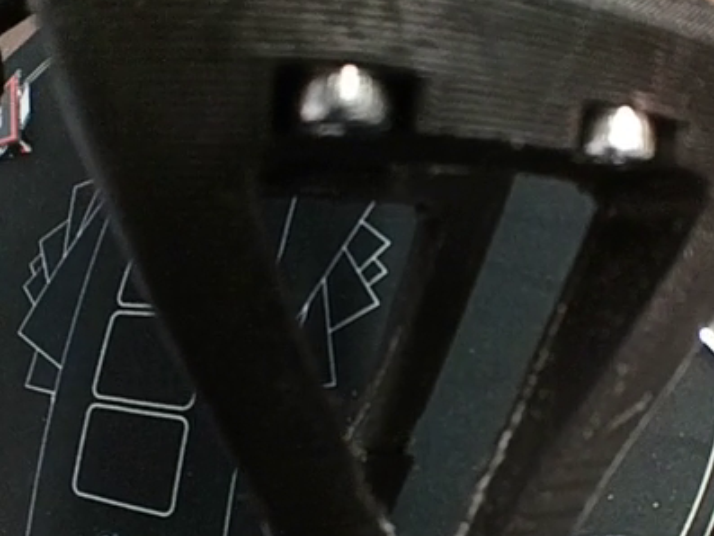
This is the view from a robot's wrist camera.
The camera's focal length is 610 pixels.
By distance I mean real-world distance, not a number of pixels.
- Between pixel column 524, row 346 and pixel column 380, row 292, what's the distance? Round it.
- 5 cm
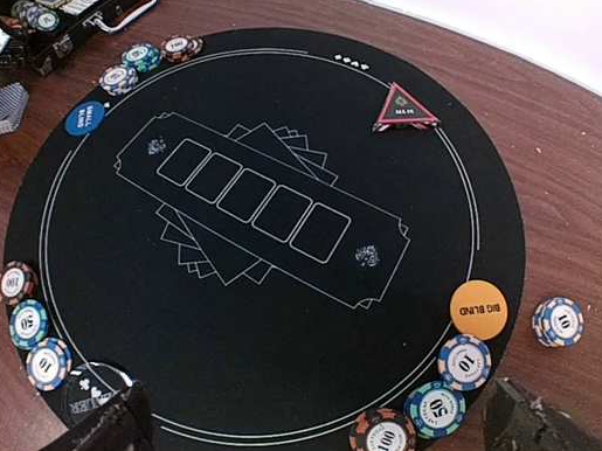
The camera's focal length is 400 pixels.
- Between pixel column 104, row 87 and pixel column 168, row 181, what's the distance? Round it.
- 16 cm
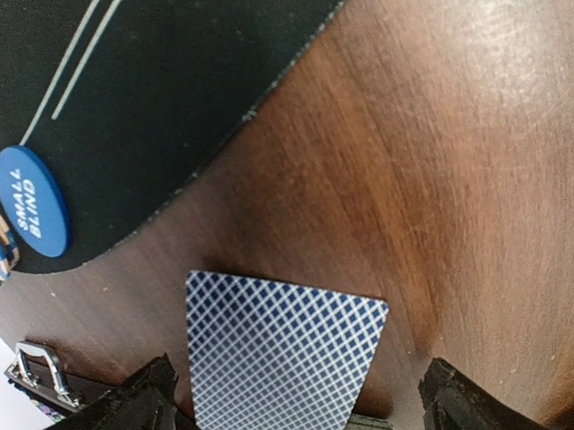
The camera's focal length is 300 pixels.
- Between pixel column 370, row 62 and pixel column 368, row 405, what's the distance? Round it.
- 14 cm
